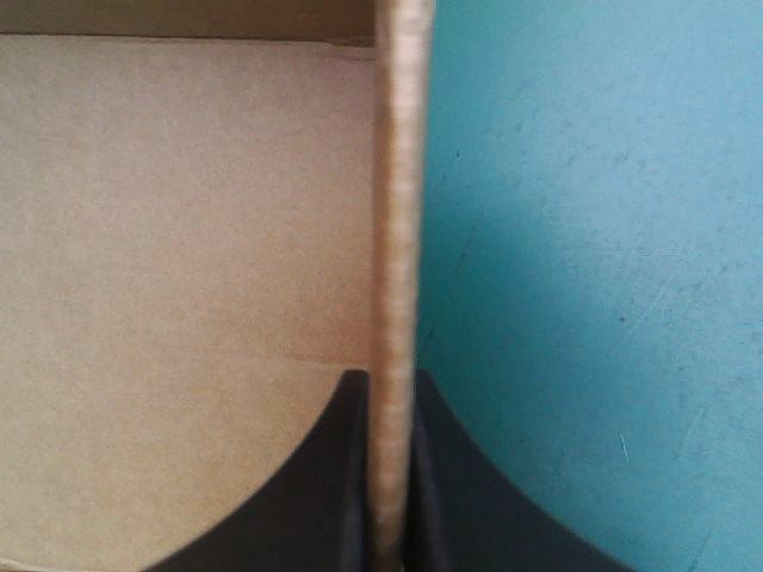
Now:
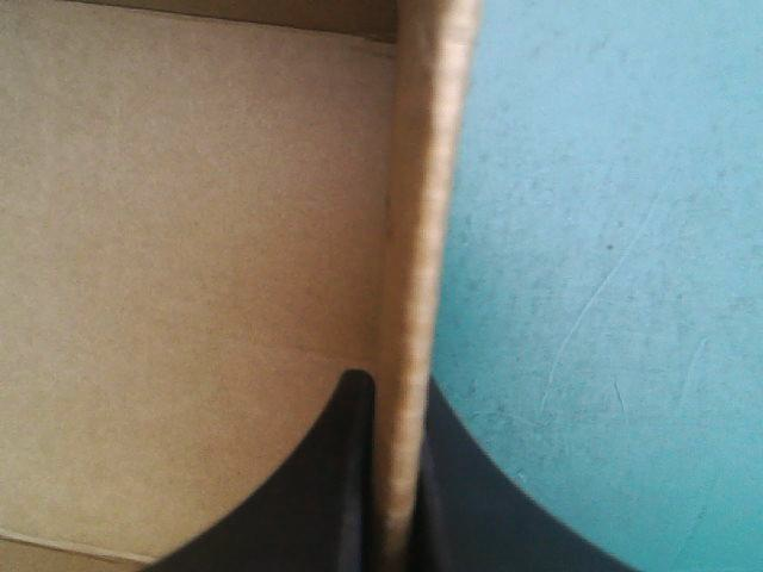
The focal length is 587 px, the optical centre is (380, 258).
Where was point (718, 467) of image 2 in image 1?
[710, 527]
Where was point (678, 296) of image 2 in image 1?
[681, 369]
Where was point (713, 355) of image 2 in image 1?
[711, 425]
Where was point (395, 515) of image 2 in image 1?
moved
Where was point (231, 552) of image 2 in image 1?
on the gripper
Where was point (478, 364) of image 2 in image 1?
[506, 401]
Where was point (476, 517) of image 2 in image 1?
on the gripper
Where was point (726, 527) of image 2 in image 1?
out of view
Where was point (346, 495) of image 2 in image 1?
on the gripper
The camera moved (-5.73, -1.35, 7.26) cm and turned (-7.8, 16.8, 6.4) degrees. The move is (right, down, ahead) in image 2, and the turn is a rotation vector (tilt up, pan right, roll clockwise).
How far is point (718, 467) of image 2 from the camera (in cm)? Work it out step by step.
In image 1: (710, 527)
Lens distortion: small
Corrected for the turn = (710, 527) rotated by (7.8, -16.8, -6.4) degrees = (520, 389)
Disparity in x = 520 - 718 = -198 px
Pixels from centre = 520 - 380 = 140 px
Depth = (focal length * move right - pixels from centre * move ahead) / disparity = (587 * (-5.73) - 140 * 7.26) / (-198) = (-3363.51 - 1016.4) / (-198) = -4379.91 / (-198) = 22.1 cm
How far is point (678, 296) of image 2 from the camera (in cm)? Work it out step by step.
In image 1: (681, 369)
Lens distortion: small
Corrected for the turn = (681, 369) rotated by (7.8, -16.8, -6.4) degrees = (490, 259)
Disparity in x = 490 - 678 = -188 px
Pixels from centre = 490 - 380 = 110 px
Depth = (focal length * move right - pixels from centre * move ahead) / disparity = (587 * (-5.73) - 110 * 7.26) / (-188) = (-3363.51 - 798.6) / (-188) = -4162.11 / (-188) = 22.1 cm
